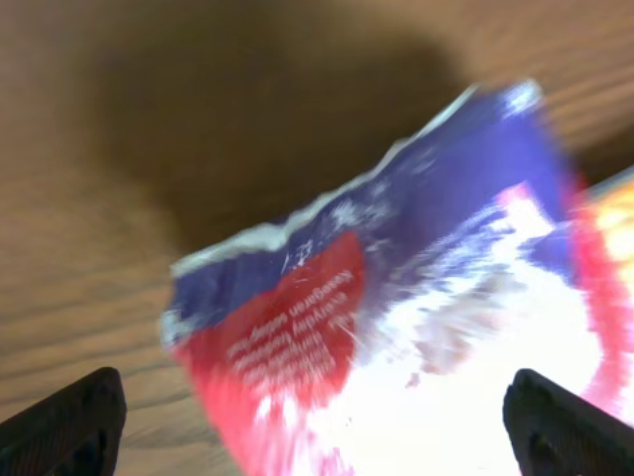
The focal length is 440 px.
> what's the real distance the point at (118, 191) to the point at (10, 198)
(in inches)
1.6
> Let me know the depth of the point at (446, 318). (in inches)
4.9
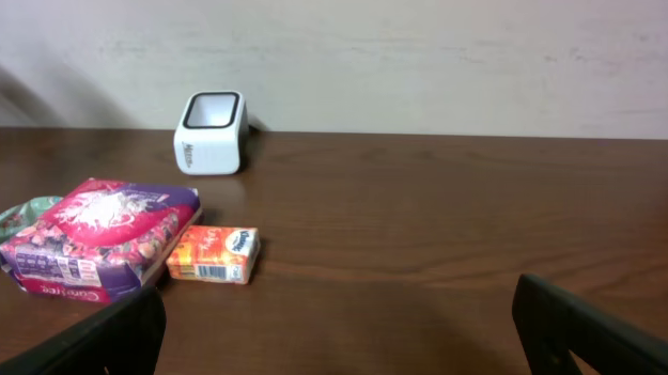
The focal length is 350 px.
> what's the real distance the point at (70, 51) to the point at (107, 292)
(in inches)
19.7
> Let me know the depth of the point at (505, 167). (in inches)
19.4
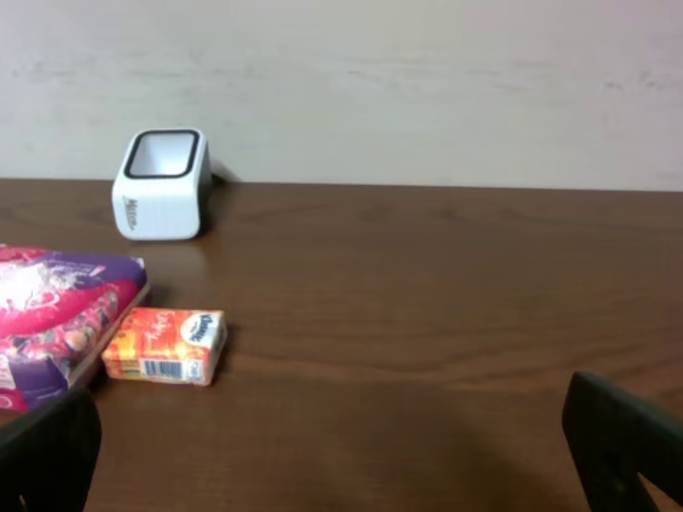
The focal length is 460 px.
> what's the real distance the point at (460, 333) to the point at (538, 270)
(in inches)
5.0
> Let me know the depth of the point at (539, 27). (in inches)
19.6
